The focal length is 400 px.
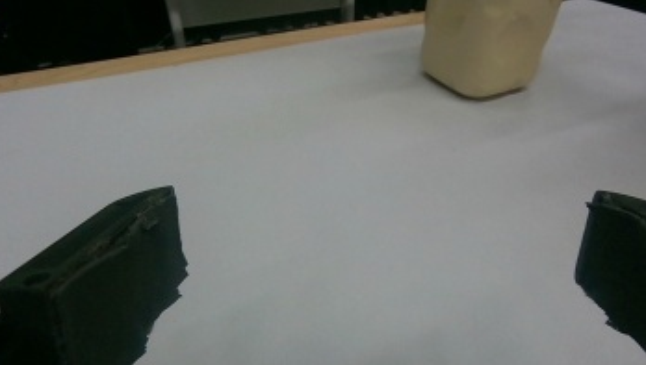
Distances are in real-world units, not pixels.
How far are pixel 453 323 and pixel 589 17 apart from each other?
532 mm

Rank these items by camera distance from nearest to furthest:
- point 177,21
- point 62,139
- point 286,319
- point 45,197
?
point 286,319, point 45,197, point 62,139, point 177,21

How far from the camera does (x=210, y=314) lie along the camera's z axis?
7.01 inches

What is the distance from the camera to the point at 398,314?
0.578 ft

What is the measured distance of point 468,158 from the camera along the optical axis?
27.0 centimetres

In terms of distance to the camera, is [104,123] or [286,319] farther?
[104,123]

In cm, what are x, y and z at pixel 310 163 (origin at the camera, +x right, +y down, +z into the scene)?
(-0.7, -1.2, 26.5)

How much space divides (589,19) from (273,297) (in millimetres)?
556

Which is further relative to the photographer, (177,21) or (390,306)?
(177,21)

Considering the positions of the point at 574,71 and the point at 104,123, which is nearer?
the point at 104,123

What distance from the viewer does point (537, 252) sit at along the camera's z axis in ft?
0.664

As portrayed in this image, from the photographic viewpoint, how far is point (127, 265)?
0.071 m

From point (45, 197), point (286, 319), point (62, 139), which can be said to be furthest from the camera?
point (62, 139)

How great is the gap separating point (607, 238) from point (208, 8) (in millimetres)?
1755

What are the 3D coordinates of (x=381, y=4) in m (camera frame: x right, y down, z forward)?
(0.319, -0.963, 2.175)

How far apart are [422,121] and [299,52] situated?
0.173m

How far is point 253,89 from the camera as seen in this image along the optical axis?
13.77 inches

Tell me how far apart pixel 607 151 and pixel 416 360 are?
8.76 inches

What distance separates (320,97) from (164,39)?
150.9 cm

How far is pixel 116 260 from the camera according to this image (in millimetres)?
68

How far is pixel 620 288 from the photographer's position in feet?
0.242

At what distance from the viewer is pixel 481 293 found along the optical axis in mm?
184

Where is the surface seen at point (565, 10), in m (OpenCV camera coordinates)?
(0.333, -0.238, 0.539)
